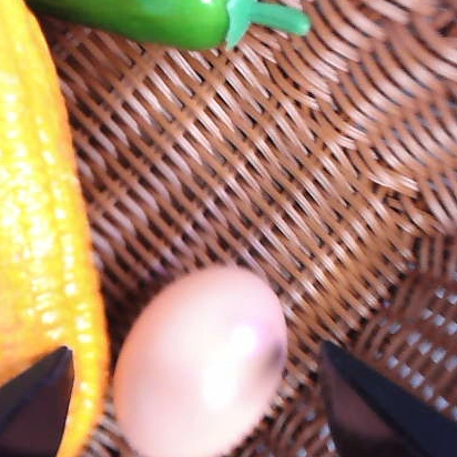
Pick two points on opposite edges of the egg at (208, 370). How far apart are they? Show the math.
Actual span ≈ 4.4 cm
Opposite edges: (130, 331), (269, 401)
Span in the image = √((269 - 130)² + (401 - 331)²) = 156 px
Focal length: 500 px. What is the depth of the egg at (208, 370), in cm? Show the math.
Depth = focal length × actual span / span in the image = 500 × 4.4 / 156 = 14.1 cm
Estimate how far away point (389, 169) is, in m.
0.173
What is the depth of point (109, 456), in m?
0.177
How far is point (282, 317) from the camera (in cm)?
14.7
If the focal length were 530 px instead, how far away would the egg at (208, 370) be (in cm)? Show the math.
Depth = focal length × actual span / span in the image = 530 × 4.4 / 156 = 14.9 cm
